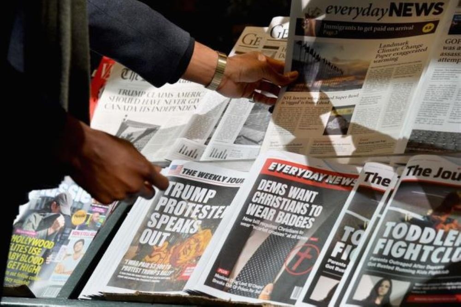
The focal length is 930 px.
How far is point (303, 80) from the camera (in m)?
2.032
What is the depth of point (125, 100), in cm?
238.4
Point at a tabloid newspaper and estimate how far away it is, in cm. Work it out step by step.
Position in the image: (274, 230)
Edges: (219, 298), (328, 163)
Size in the image = √((328 - 219)² + (298 - 163)²) = 174 px
Actual size ≈ 33.0 cm
Depth = focal length × actual size / size in the image = 930 × 33.0 / 174 = 176.4 cm
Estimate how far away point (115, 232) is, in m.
1.902
